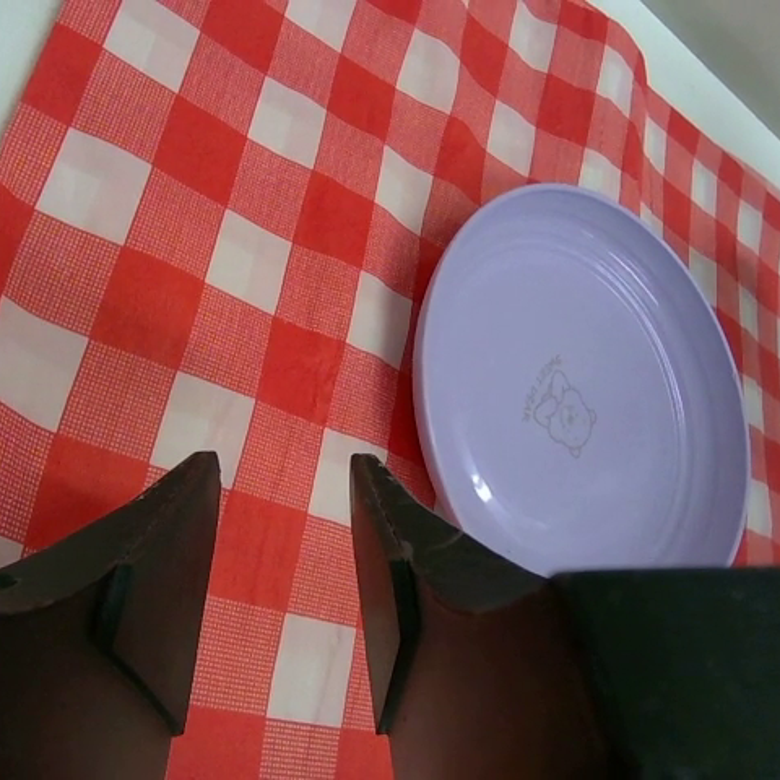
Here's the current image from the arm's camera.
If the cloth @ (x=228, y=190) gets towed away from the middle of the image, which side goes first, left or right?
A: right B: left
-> B
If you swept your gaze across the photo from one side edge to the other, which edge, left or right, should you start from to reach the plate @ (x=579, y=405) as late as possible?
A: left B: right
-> A
